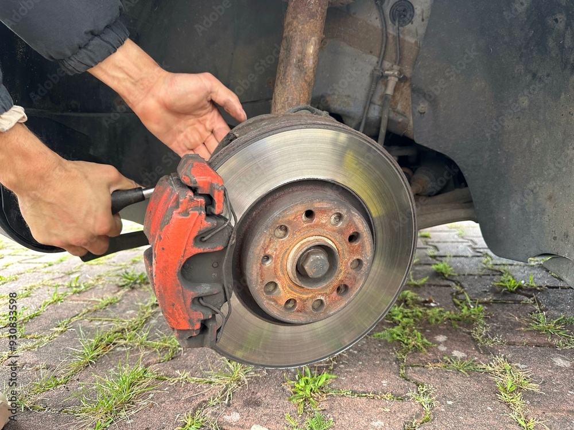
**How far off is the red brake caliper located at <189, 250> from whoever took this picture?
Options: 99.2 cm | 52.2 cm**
52.2 cm

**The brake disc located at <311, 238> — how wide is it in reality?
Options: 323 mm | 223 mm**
323 mm

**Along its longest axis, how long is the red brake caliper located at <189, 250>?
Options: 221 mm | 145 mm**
221 mm

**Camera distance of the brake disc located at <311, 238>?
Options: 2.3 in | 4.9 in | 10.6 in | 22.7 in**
22.7 in

